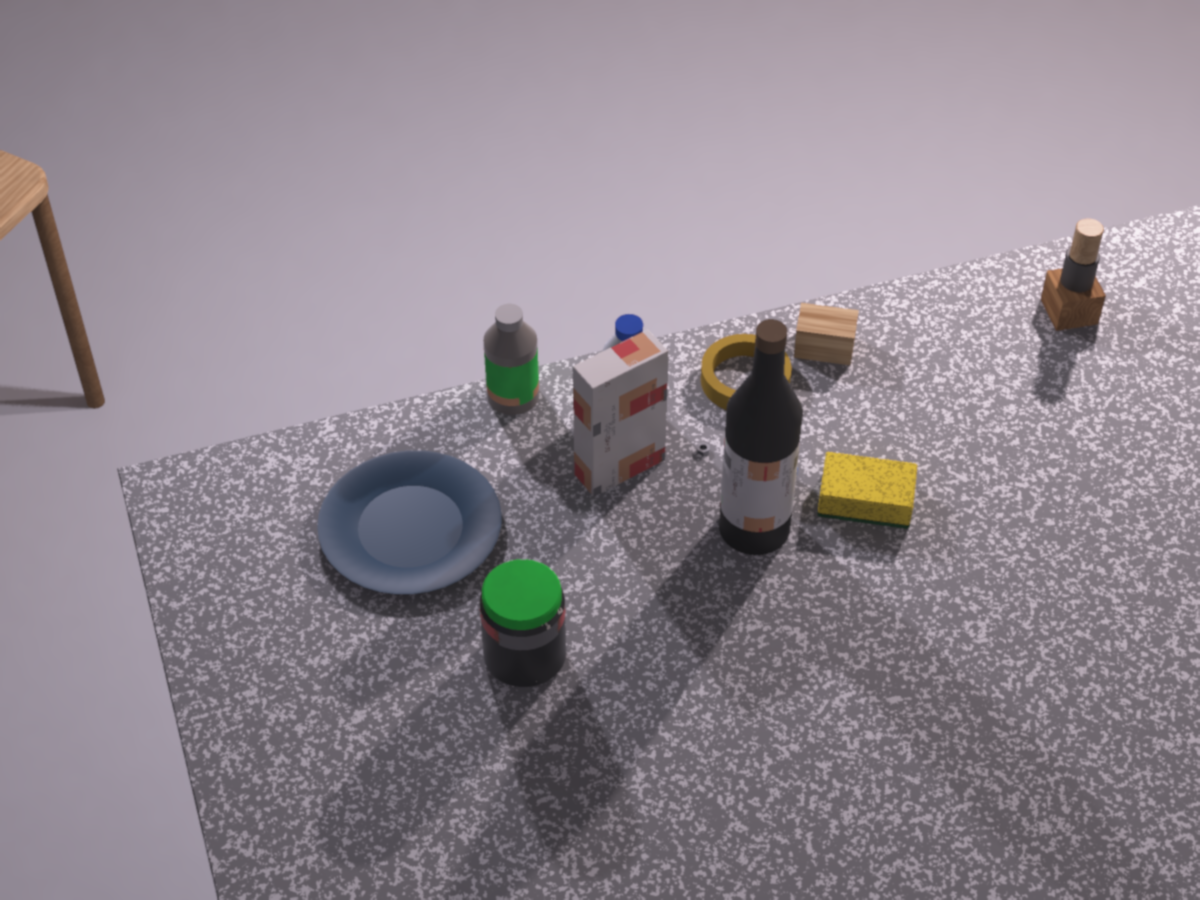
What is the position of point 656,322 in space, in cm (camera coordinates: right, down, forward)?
(9.0, -20.3, 326.8)

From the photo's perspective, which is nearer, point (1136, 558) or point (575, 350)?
point (1136, 558)

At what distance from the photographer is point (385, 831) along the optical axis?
6.369ft

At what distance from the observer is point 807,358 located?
2335 mm

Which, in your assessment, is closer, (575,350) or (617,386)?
(617,386)

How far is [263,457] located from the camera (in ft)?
7.360

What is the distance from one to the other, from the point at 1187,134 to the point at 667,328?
3.356 feet

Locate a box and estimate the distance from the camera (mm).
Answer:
[620, 412], 2129 mm

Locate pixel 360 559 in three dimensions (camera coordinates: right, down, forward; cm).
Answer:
(-25.0, 11.4, 214.0)

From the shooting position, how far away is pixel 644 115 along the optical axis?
11.794ft

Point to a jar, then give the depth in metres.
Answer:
(523,623), 1.964 metres

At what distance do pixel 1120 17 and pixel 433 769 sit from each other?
2.377 metres

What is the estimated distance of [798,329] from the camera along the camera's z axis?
2305mm

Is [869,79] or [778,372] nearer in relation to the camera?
[778,372]

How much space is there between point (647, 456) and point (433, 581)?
0.275 meters

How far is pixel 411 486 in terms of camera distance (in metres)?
2.211

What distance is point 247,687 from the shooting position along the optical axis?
2.048m

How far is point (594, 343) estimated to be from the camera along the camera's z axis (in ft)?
10.624

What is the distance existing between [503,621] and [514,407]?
37.2 centimetres
